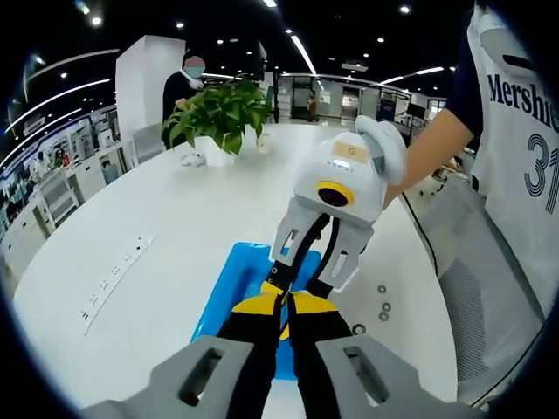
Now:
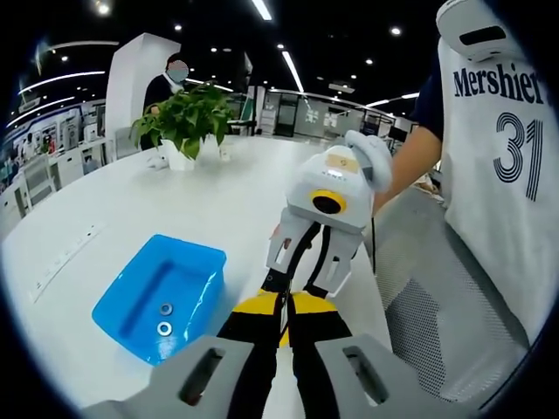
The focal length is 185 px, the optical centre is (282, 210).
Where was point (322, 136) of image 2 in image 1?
[340, 116]
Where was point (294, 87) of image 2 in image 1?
[306, 70]
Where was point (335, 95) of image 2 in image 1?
[349, 74]
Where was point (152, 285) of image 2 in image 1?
[238, 293]
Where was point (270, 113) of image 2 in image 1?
[285, 98]
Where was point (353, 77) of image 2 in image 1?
[365, 55]
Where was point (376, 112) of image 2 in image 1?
[391, 88]
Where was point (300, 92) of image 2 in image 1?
[313, 73]
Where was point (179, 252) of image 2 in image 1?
[264, 255]
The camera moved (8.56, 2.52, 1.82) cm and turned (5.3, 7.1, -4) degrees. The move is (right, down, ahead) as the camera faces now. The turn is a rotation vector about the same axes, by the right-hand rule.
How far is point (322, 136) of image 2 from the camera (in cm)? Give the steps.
In image 1: (340, 116)
Lens distortion: too large to triangulate
Depth ≈ 572.0 cm
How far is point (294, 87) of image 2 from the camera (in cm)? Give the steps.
In image 1: (306, 70)
Lens distortion: too large to triangulate
Depth ≈ 520.4 cm
